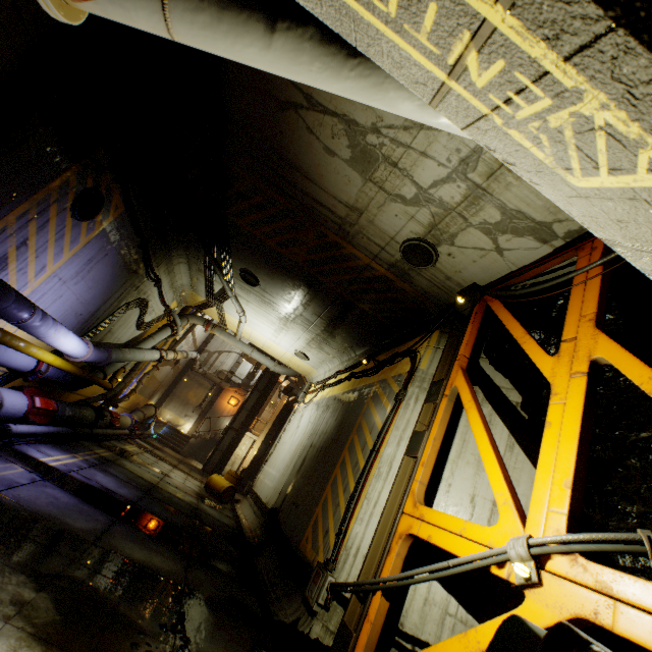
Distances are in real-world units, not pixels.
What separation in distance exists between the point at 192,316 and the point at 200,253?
6581mm

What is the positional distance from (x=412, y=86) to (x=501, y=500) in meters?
4.15

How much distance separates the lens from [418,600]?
16.5 ft

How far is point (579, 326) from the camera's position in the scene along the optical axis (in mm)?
4121

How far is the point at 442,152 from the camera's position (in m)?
5.12

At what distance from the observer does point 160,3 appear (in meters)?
1.08

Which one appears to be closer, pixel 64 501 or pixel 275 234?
pixel 64 501

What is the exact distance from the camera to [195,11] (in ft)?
3.61

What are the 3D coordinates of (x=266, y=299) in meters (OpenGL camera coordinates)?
(-2.33, 1.05, -12.72)

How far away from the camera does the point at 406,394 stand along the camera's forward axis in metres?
7.11

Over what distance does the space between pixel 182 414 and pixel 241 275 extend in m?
19.8

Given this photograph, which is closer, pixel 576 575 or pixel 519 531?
pixel 576 575

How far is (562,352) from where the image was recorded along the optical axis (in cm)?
411

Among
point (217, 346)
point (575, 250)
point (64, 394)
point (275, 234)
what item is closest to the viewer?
point (575, 250)

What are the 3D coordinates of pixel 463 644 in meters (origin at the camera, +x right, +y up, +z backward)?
(1.32, -3.07, -3.14)

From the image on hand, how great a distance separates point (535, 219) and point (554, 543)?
457cm

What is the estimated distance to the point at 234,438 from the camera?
866 inches

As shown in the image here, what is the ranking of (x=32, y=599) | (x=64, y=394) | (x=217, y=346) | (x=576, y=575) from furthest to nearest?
(x=217, y=346) → (x=64, y=394) → (x=32, y=599) → (x=576, y=575)

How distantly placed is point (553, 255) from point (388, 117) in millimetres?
3449

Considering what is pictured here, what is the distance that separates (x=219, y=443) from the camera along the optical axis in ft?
69.8

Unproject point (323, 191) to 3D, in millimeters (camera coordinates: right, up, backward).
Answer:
(-54, 2861, -6910)

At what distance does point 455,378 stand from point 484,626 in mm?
3486

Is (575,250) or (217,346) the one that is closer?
(575,250)
